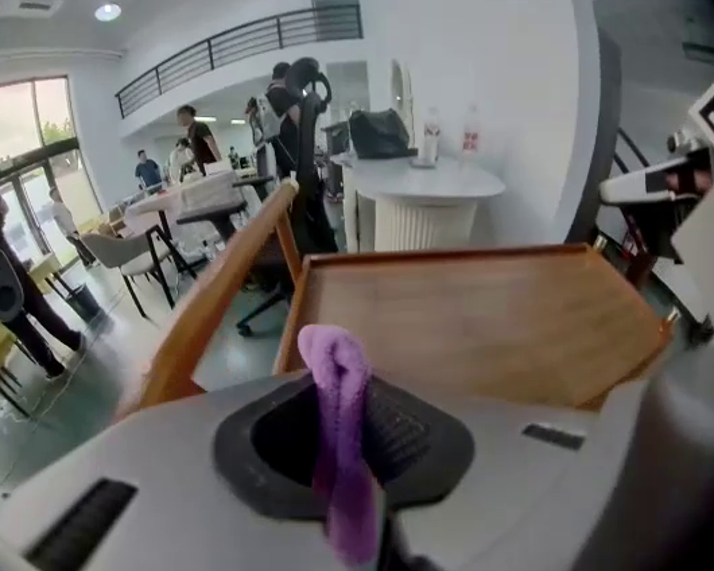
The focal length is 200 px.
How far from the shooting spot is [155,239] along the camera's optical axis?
922 millimetres

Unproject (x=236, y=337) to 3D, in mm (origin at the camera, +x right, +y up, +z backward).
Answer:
(-672, -305, -1010)

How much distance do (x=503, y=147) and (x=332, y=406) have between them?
2.870ft

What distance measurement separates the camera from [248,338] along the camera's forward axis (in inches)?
39.72

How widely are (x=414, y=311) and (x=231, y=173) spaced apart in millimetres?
1712

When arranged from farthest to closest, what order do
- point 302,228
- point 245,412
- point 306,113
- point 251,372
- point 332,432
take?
point 251,372, point 302,228, point 306,113, point 332,432, point 245,412

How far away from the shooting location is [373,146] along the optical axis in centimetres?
76.9

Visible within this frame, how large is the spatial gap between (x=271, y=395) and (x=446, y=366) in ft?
0.63

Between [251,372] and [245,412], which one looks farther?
[251,372]

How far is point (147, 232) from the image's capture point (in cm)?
75.6

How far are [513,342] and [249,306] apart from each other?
4.203 ft

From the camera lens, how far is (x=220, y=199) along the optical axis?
1.20 m

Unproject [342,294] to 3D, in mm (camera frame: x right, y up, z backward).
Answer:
(-20, -13, -291)

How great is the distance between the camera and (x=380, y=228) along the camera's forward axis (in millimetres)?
565

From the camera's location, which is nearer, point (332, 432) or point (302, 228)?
point (332, 432)

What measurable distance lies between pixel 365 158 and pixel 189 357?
960mm

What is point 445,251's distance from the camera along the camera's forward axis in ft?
1.11

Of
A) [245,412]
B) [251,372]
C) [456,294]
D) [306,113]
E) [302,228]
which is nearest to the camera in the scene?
[245,412]

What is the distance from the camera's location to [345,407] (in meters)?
0.09

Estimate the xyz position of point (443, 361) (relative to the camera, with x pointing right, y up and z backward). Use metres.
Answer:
(0.096, -0.084, -0.212)

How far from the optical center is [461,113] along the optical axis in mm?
702

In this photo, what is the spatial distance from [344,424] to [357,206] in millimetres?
1111

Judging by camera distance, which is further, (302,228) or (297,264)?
(302,228)
